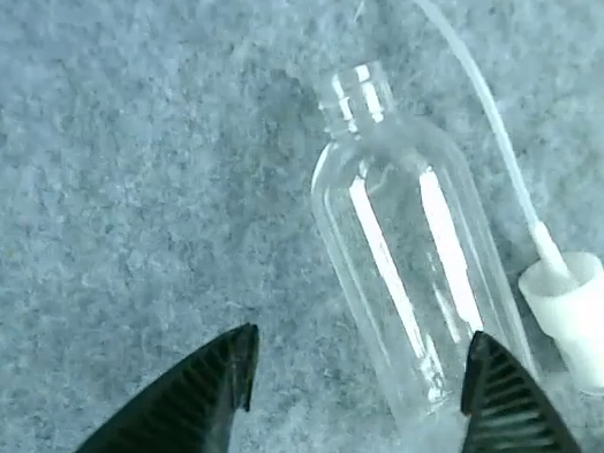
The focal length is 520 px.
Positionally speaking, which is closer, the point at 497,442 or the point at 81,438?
the point at 497,442

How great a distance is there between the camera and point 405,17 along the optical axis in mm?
150

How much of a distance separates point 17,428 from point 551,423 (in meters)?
0.150

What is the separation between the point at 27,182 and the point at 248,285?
69mm

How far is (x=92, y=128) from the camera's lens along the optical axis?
0.148m

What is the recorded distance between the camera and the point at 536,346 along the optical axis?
6.59 inches

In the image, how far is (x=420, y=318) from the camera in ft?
0.534

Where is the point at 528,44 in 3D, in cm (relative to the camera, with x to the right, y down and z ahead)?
(6.6, -5.3, 15.3)

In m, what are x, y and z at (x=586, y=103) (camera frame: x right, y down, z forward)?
(0.085, -0.037, 0.157)

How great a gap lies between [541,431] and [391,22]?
0.112 m

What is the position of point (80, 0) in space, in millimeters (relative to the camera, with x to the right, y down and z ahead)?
(-60, -61, 143)

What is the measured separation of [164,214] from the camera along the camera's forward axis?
0.500ft

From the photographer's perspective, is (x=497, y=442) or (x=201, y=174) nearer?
(x=497, y=442)

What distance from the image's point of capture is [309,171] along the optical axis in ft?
0.505

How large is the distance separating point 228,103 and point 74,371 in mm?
93

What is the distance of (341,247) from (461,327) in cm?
4.7

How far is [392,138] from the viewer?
0.506 ft

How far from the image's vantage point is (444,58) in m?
0.152

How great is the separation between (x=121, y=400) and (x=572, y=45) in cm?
17.2

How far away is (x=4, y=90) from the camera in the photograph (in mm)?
144

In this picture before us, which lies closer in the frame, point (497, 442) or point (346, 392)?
point (497, 442)
